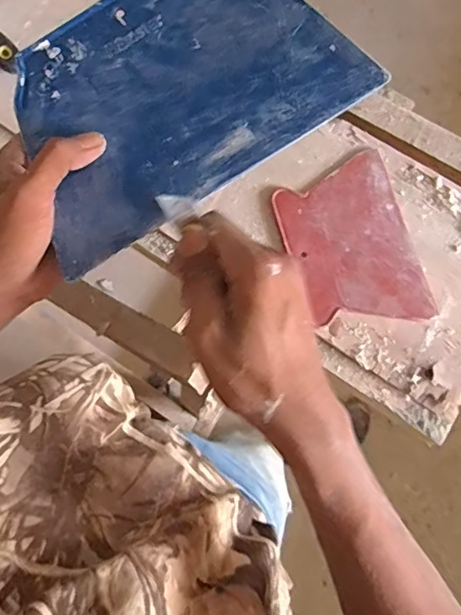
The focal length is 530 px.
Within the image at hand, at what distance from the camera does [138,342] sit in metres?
0.583

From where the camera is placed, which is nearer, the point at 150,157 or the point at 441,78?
the point at 150,157

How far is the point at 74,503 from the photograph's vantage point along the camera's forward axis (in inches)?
14.17

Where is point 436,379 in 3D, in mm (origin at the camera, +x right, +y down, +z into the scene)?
(184, 58, 513)

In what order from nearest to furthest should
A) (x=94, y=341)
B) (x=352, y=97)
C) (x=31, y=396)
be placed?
(x=352, y=97) < (x=31, y=396) < (x=94, y=341)

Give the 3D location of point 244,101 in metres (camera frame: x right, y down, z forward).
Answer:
(0.009, -0.122, 0.298)

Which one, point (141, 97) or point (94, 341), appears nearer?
point (141, 97)

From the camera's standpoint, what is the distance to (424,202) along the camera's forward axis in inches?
20.74

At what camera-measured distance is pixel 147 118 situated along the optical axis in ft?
0.999

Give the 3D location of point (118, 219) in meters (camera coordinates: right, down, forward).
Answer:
(-0.067, -0.053, 0.308)

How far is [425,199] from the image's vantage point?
527 mm

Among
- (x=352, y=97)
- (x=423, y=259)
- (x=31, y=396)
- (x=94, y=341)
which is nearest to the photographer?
(x=352, y=97)

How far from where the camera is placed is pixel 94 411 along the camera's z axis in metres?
0.442

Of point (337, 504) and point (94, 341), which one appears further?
point (94, 341)

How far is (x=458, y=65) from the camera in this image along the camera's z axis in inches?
60.39

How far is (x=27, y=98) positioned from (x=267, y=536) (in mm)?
389

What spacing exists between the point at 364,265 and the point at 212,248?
0.258 meters

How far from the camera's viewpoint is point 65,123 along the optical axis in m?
0.306

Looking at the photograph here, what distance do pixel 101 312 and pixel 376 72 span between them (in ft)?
1.310

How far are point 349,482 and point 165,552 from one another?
0.390ft

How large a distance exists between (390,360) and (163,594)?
28.4 cm

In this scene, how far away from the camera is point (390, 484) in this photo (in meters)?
1.492

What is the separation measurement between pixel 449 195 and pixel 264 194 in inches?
7.23
